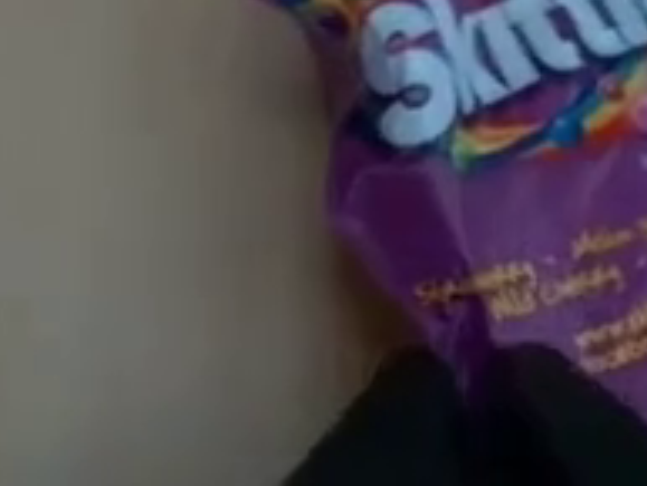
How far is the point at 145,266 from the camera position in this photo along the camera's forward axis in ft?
0.363

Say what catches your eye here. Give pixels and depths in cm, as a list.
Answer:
- purple packet (615,102): 11.8 cm

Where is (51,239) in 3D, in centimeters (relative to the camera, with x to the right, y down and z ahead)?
(-2.7, 0.0, 11.0)

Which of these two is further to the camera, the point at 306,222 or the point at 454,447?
the point at 306,222

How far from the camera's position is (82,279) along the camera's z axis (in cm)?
10.9

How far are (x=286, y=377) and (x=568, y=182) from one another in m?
0.036

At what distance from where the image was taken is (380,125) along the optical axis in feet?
0.356

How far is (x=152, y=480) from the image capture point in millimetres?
103

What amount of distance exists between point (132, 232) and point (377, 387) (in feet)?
0.104

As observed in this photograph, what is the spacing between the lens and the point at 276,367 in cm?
11.0

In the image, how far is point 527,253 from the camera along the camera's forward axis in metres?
0.111

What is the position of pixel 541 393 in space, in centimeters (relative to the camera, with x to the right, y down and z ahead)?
(1.8, 1.3, 9.3)

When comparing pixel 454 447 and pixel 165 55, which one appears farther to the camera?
pixel 165 55

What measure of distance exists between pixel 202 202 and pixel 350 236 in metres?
0.016

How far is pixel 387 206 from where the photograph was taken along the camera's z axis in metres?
0.109

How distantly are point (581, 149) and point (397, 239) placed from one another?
2.3 cm

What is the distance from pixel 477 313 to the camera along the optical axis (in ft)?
0.353
